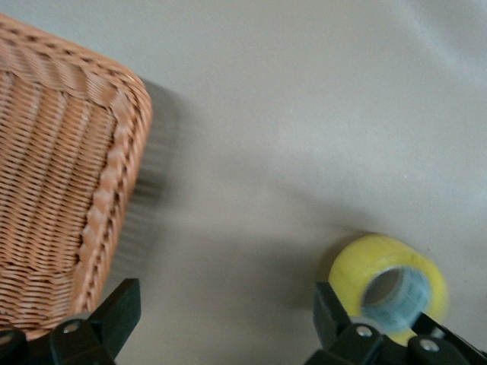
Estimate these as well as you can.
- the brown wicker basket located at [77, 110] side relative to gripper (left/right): Left.
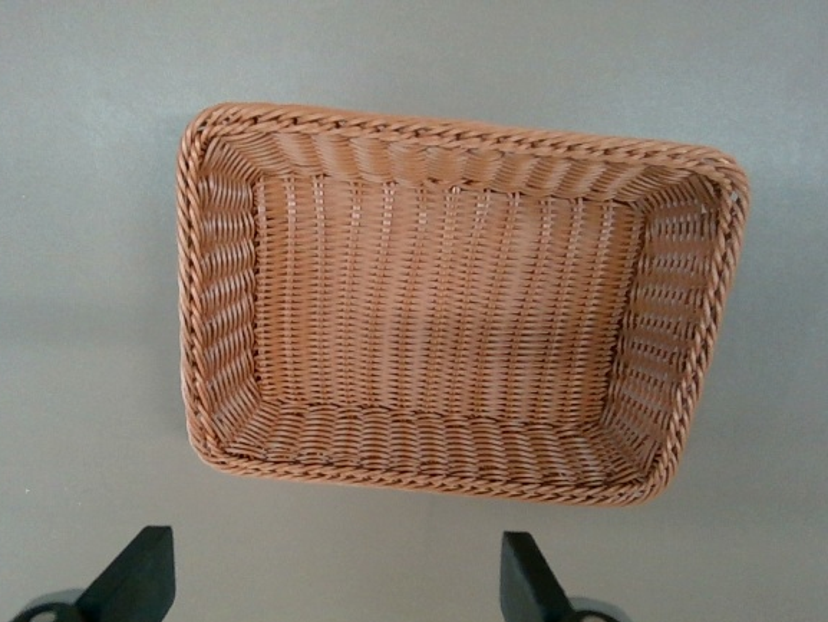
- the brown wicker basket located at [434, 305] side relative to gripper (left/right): Right.
